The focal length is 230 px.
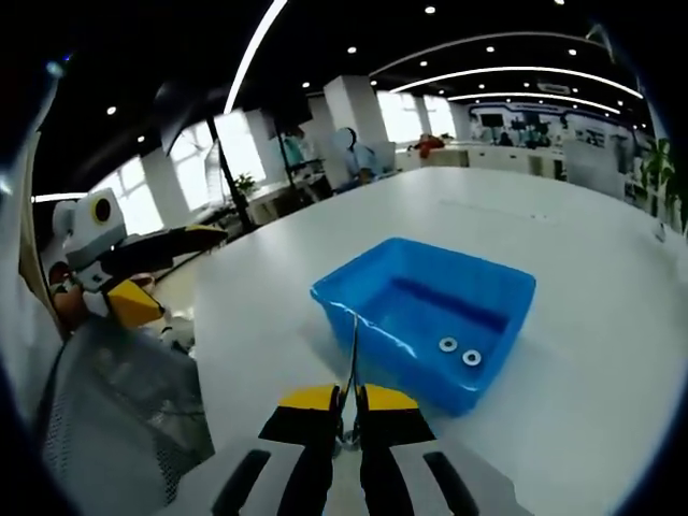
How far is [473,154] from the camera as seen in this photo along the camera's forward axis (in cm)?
205.0

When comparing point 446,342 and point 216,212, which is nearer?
point 446,342

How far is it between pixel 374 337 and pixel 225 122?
4.60 m

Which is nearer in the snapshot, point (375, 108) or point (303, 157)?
point (303, 157)

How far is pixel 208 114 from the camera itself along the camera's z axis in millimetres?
608

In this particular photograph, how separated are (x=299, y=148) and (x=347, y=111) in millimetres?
2299

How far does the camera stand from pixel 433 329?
19.4 cm

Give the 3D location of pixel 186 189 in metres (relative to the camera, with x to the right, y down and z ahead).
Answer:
(-2.859, -1.522, 3.111)

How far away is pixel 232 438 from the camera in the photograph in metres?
0.14

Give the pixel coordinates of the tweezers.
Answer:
[354,355]

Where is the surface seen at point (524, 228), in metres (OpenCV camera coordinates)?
(0.315, -0.083, 0.309)

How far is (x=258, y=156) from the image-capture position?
11.871ft

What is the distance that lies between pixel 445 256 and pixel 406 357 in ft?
0.38

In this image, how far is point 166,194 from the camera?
2.91 metres

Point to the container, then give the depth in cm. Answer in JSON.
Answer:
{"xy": [430, 306], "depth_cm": 21.9}

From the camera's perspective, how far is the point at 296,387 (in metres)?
0.18

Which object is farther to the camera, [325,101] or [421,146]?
[325,101]

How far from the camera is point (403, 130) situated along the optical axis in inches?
175.73

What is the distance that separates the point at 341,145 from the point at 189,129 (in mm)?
3131
